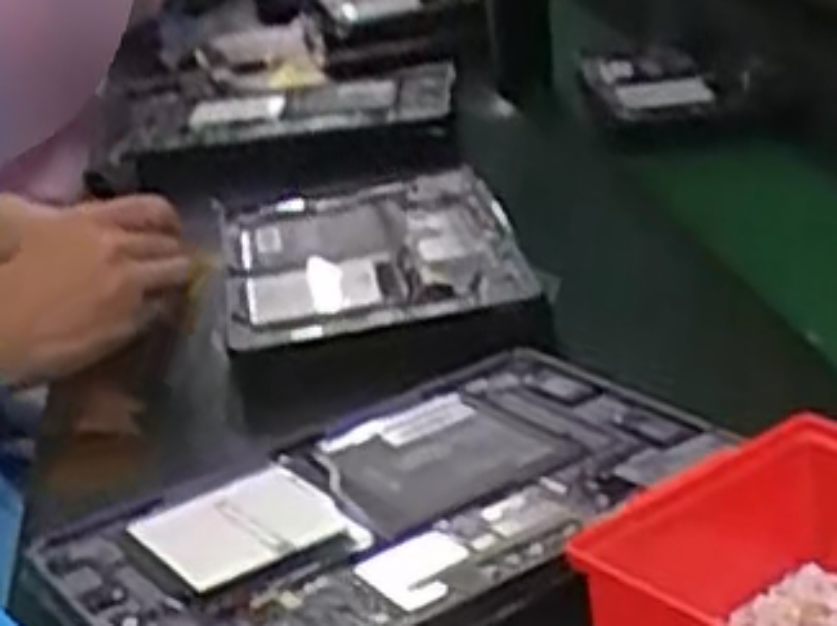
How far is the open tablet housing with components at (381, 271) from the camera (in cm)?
92.8
